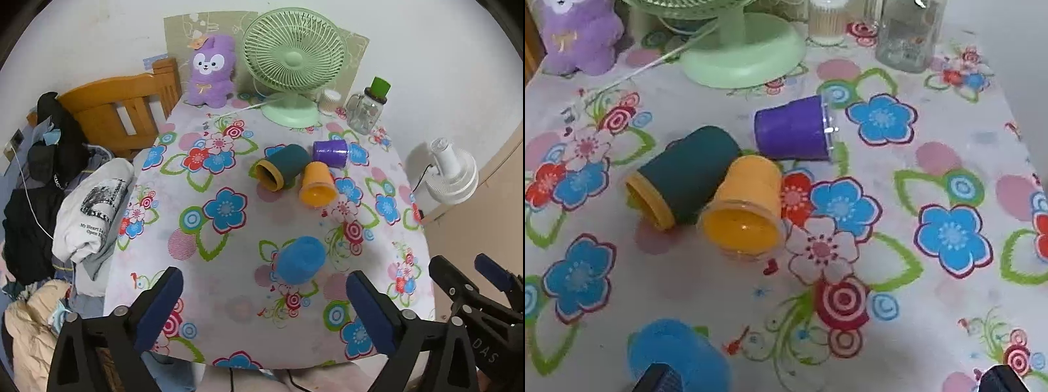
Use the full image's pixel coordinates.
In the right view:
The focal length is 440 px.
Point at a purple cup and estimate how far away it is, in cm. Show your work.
Position in the image: (795, 133)
Edge pixels: (787, 103), (796, 159)
Span in pixels = √((796 − 787)² + (159 − 103)²) = 57 px
True span ≈ 5.8 cm
Distance = focal length × true span ÷ span in pixels = 440 × 5.8 ÷ 57 = 44.8 cm
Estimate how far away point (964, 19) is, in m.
0.619
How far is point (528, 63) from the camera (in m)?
0.553
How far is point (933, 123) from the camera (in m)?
0.500
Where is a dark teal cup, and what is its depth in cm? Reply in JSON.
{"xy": [684, 183], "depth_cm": 38.5}
